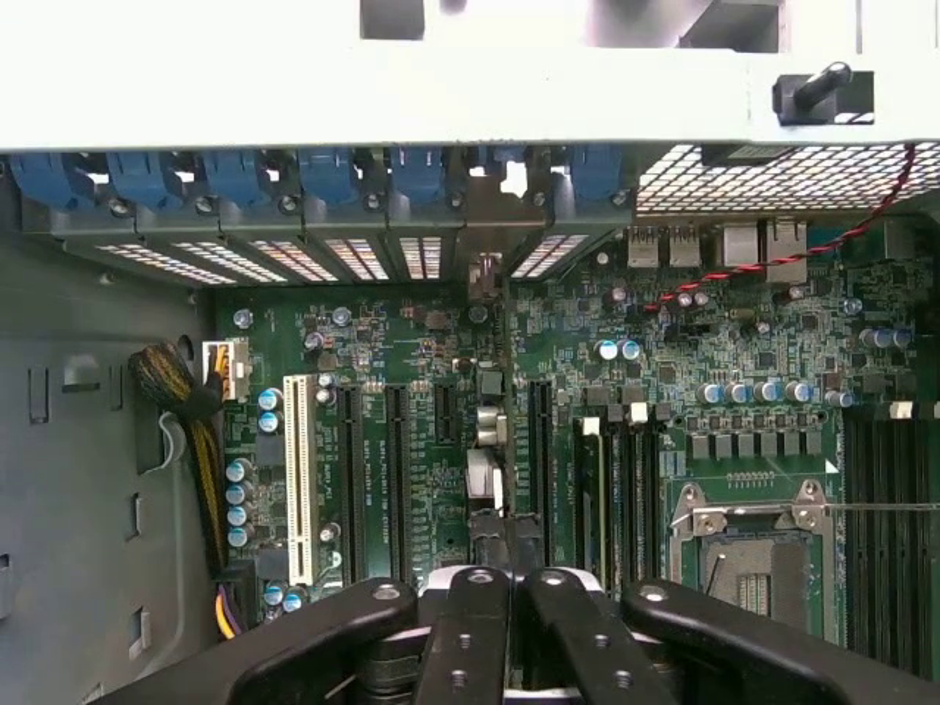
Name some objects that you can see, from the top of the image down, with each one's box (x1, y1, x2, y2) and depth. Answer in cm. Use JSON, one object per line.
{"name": "blue plastic clip", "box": [568, 145, 623, 201], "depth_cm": 13.2}
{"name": "blue plastic clip", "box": [392, 147, 445, 203], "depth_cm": 13.0}
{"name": "blue plastic clip", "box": [298, 148, 360, 206], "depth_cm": 12.9}
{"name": "blue plastic clip", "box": [201, 150, 272, 209], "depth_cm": 12.7}
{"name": "blue plastic clip", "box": [106, 151, 184, 212], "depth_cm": 12.6}
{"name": "blue plastic clip", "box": [10, 153, 95, 212], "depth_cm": 12.6}
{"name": "green motherboard", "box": [216, 239, 936, 651], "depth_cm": 25.3}
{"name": "black cable bundle", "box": [129, 342, 228, 576], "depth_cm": 17.7}
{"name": "white expansion slot", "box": [283, 375, 317, 585], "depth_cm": 23.4}
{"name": "black memory slot", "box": [527, 382, 557, 565], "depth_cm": 24.9}
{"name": "black memory slot", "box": [433, 383, 460, 445], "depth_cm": 24.4}
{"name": "black memory slot", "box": [385, 385, 413, 583], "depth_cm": 24.5}
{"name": "black memory slot", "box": [336, 386, 367, 585], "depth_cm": 24.5}
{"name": "blue cylindrical capacitor", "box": [257, 388, 282, 411], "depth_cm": 24.0}
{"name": "black memory slot", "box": [845, 411, 937, 677], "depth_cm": 25.8}
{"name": "black memory slot", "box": [637, 427, 662, 579], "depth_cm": 25.1}
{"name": "black memory slot", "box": [620, 430, 642, 583], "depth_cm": 25.2}
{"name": "blue cylindrical capacitor", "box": [225, 458, 253, 483], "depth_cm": 24.0}
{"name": "blue cylindrical capacitor", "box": [263, 582, 286, 607], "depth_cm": 24.0}
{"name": "blue cylindrical capacitor", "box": [282, 586, 308, 612], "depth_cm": 24.1}

